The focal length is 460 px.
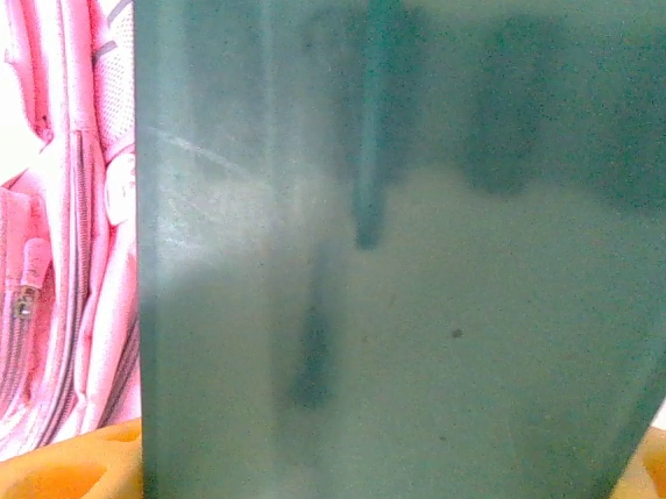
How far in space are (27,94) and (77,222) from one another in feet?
0.309

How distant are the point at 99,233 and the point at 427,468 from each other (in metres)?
0.239

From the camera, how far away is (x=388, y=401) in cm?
6.2

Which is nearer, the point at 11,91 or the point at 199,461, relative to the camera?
the point at 199,461

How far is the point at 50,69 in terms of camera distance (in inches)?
10.73

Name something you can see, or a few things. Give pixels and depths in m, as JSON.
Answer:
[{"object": "dark green pencil case", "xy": [405, 268], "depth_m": 0.057}]

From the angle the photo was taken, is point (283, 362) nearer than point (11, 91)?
Yes

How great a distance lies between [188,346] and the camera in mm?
65

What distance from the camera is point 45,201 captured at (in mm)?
254

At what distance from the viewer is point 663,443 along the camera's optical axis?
0.069 m

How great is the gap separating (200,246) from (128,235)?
0.694 ft

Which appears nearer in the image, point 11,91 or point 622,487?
point 622,487

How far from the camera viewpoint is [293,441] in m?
0.065

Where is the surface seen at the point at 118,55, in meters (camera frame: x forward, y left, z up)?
(0.275, 0.129, 0.116)

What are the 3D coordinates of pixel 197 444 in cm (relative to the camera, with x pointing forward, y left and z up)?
(6.6, 2.0, -2.9)

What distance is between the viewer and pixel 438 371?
60mm

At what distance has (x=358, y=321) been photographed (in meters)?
0.060

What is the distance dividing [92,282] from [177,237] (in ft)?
0.688
